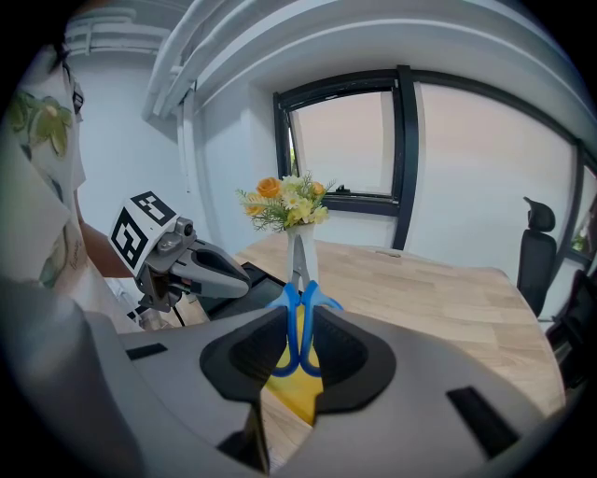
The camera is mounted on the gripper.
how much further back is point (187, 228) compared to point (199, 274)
3 centimetres.
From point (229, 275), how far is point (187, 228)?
10 centimetres.
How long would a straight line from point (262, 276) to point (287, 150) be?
106 centimetres.
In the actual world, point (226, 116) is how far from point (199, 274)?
134 centimetres.
